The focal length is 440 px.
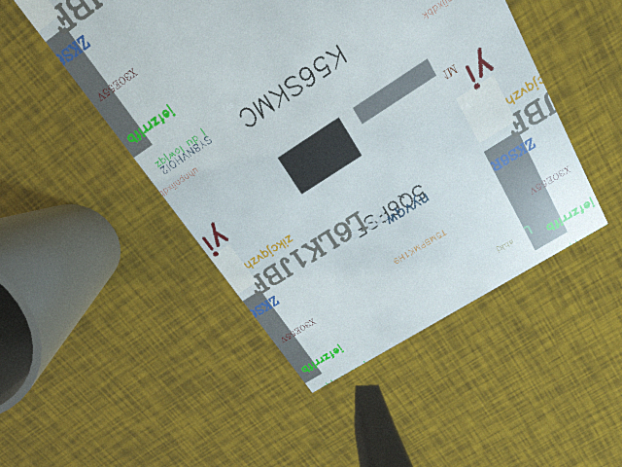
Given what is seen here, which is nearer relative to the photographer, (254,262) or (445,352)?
(254,262)

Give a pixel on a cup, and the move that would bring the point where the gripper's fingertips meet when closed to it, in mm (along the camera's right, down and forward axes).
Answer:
(47, 286), offset (-64, -23, 64)

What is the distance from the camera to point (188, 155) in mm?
245

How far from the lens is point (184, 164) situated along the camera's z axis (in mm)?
247

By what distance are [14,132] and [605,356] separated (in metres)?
0.383

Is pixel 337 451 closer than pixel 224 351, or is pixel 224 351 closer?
pixel 224 351

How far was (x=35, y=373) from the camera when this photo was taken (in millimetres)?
164

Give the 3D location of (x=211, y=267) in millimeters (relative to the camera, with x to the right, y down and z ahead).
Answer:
(-60, 20, 265)

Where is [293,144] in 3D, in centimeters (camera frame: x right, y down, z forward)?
(-0.9, -4.9, 24.6)

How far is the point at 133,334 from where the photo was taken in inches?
10.85

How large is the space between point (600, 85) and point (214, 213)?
225 millimetres

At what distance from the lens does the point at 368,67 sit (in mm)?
235

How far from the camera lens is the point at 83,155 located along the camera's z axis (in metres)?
0.244

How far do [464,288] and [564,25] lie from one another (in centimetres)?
15.4

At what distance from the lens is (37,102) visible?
236 millimetres

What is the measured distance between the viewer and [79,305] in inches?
7.79

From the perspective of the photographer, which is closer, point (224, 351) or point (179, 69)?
point (179, 69)

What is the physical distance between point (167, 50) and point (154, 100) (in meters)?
0.027
